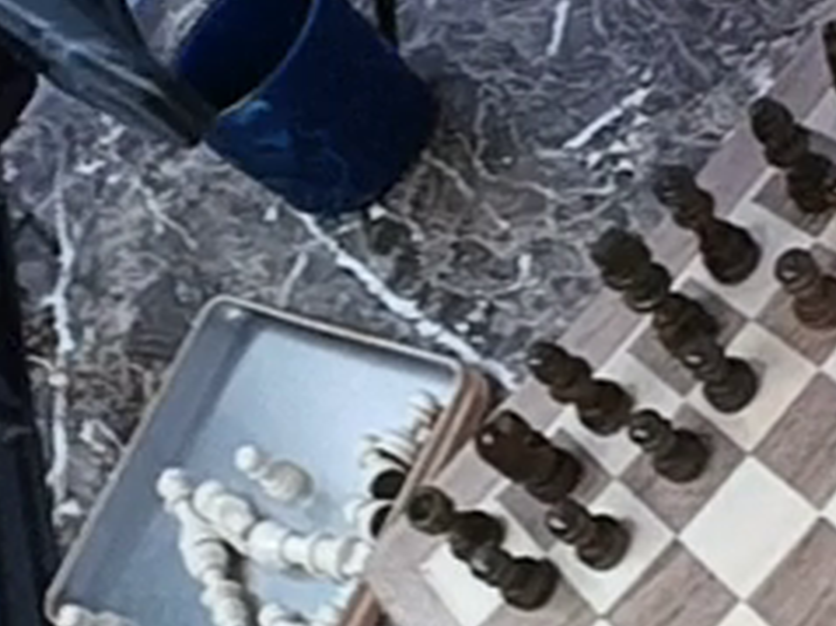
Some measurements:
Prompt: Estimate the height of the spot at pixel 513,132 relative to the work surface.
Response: 0.0 inches

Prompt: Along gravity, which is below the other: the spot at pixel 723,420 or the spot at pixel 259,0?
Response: the spot at pixel 723,420

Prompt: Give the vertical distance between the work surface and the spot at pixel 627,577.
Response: 1.0 inches

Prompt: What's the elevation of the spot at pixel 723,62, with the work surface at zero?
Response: 0.0 inches

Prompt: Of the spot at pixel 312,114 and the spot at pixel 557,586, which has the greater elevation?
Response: the spot at pixel 312,114

